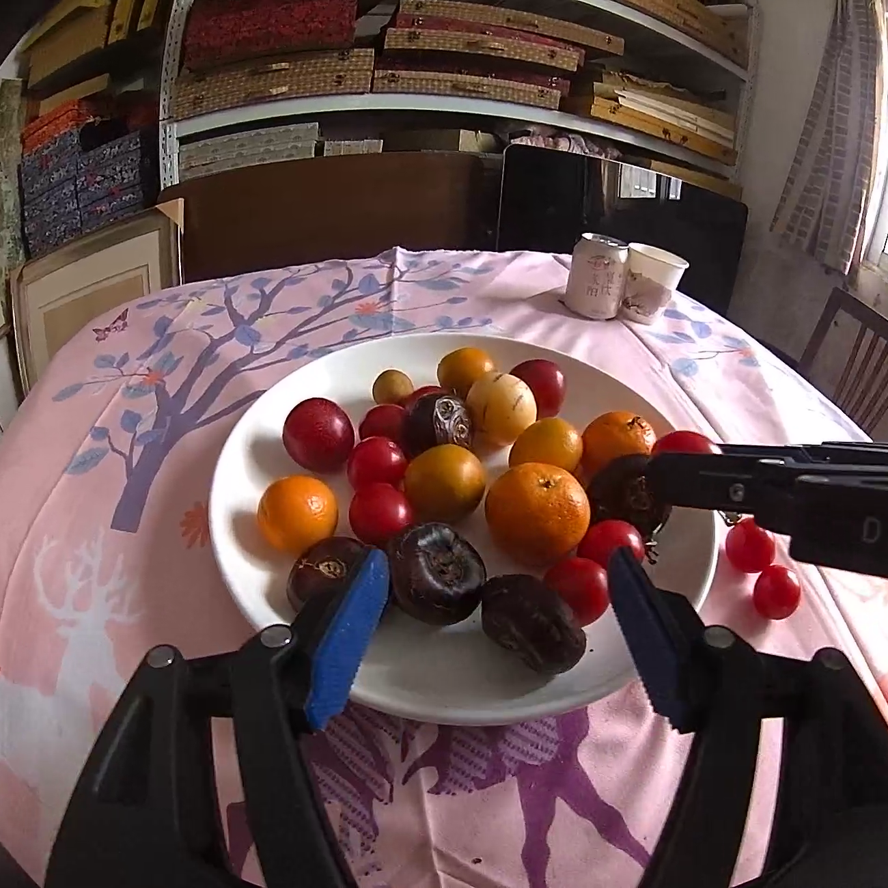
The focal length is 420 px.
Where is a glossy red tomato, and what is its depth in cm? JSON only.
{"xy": [379, 513], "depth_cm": 17.4}
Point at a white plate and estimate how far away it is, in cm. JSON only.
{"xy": [443, 676], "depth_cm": 14.0}
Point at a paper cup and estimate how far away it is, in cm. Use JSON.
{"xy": [652, 275], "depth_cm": 42.0}
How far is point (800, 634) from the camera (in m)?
0.174
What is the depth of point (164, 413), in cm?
24.6
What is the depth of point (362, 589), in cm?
9.8
